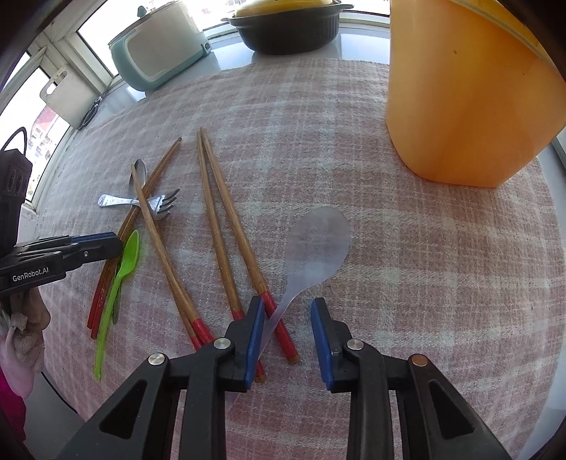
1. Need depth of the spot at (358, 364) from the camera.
About 0.068 metres.
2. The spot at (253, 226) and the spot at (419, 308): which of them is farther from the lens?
The spot at (253, 226).
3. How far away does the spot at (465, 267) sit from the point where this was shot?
About 0.112 metres.
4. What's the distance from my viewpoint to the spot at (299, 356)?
About 0.118 metres.
